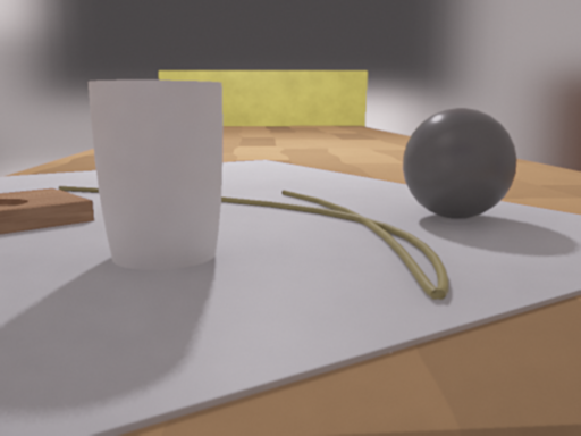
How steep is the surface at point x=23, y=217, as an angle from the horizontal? 90°.
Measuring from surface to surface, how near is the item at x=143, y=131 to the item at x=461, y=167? 4 inches.
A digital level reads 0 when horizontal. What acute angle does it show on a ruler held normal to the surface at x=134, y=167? 2°.
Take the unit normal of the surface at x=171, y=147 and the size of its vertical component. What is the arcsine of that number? 2°.
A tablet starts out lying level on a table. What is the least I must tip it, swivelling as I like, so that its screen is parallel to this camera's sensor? 78°.
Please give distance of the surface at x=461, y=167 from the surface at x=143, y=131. 6 inches.
